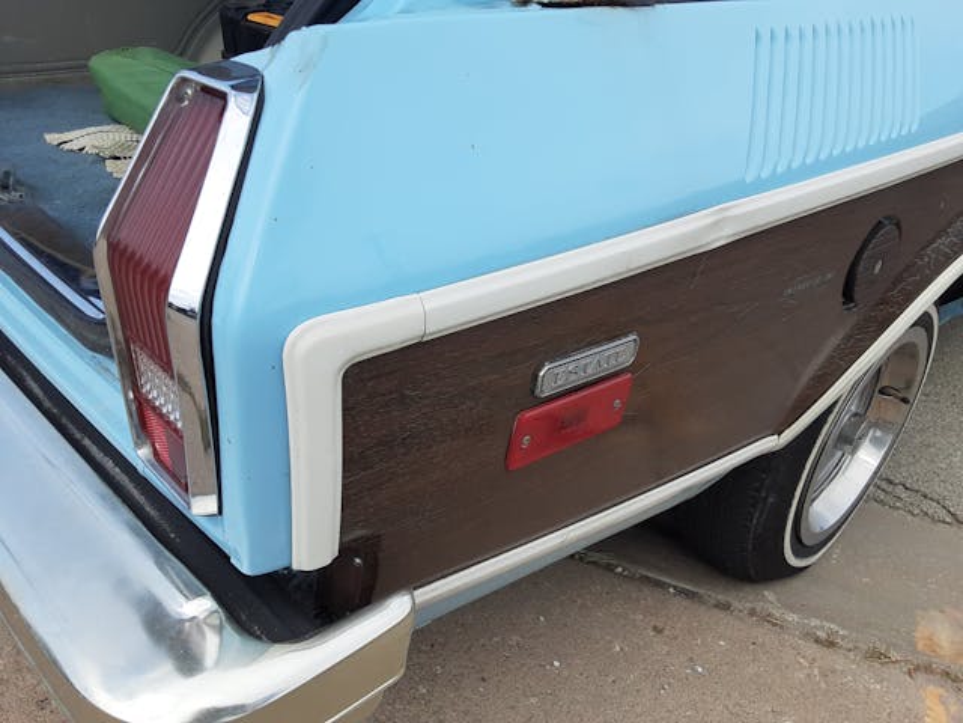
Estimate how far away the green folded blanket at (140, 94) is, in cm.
298.0
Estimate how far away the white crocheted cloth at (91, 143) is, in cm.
285.2
